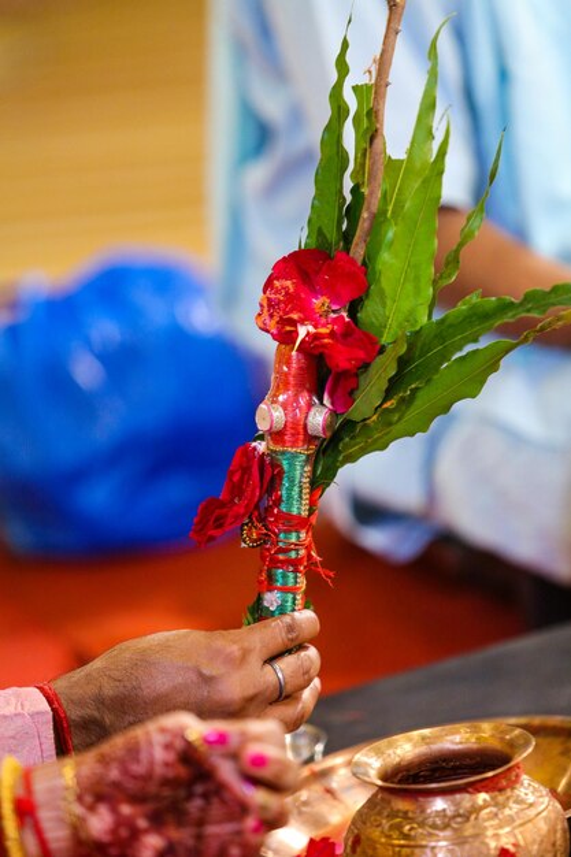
**Question:** What is the true length of the pot rim, not its size in pixels? I need it in cm.
**Answer:** 9.5 cm.

